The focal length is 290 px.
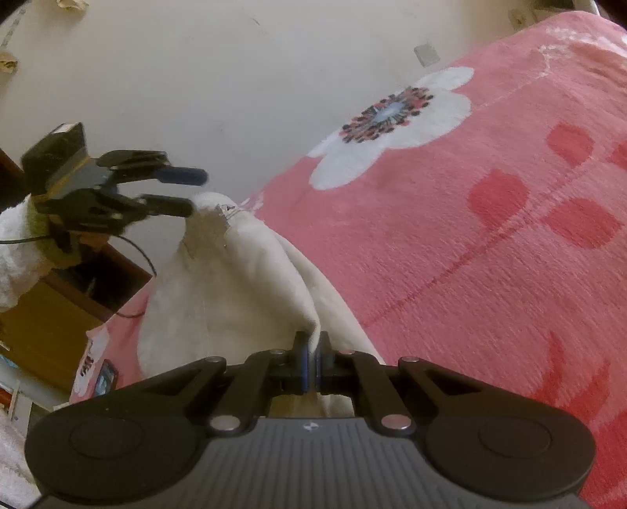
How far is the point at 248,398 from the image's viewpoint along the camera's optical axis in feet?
0.216

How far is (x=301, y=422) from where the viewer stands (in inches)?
2.27

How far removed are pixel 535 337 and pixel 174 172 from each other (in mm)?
350

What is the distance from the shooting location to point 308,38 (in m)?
0.743

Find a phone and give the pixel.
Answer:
(106, 376)

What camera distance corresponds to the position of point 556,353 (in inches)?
3.98

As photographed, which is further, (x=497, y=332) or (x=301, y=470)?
(x=497, y=332)

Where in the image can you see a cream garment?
(235, 298)

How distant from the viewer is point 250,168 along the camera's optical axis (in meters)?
1.068

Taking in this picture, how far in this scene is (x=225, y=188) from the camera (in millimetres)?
1115

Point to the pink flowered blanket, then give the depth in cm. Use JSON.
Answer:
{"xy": [470, 243], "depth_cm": 16.2}

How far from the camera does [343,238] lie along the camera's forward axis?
230 mm

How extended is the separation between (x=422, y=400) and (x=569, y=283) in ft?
0.385

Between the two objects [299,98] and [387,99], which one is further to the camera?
[299,98]

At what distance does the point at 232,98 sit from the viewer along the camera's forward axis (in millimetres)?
858

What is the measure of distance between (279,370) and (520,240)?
5.89 inches

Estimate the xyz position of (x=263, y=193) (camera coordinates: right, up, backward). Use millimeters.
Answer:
(-71, 100, -369)

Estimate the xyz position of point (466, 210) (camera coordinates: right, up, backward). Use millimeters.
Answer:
(99, 39, -175)

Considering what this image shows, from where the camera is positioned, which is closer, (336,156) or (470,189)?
(470,189)

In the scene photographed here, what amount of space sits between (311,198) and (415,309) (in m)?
0.170
